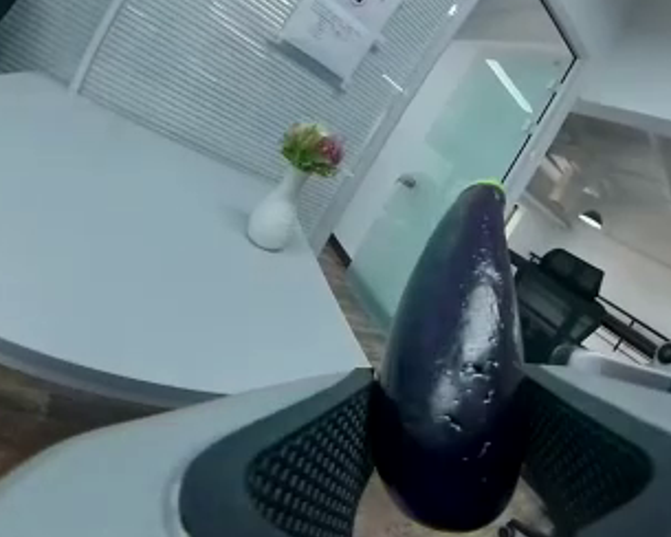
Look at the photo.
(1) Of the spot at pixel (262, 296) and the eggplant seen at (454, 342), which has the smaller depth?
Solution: The eggplant seen at (454, 342)
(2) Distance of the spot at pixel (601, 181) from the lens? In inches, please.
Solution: 157.8in
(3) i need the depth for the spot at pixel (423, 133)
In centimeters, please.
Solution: 237.4cm
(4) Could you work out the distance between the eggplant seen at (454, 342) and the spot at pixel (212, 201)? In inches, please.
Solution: 35.9in
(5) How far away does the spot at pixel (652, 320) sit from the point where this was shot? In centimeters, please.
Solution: 376.4cm
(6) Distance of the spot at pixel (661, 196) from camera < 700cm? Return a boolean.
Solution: True
